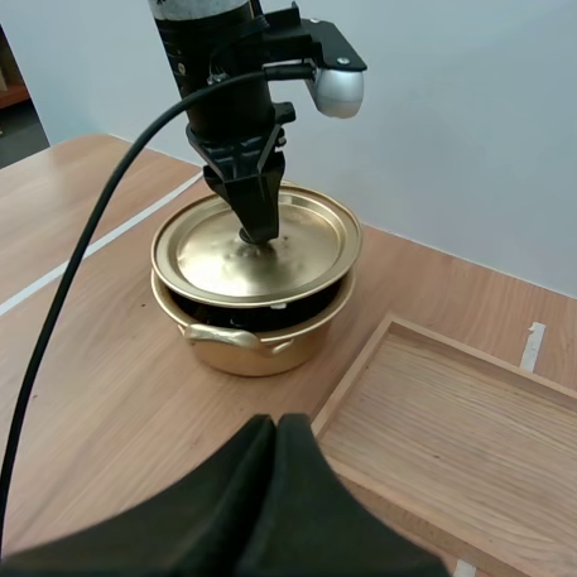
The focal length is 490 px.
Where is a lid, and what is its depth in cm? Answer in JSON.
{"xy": [202, 259], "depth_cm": 38.1}
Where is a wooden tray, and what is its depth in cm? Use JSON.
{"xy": [534, 481], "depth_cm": 35.0}
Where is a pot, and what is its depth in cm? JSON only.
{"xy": [256, 349], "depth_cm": 34.9}
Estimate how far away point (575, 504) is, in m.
0.34
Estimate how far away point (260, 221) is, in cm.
35.3
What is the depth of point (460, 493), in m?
0.34
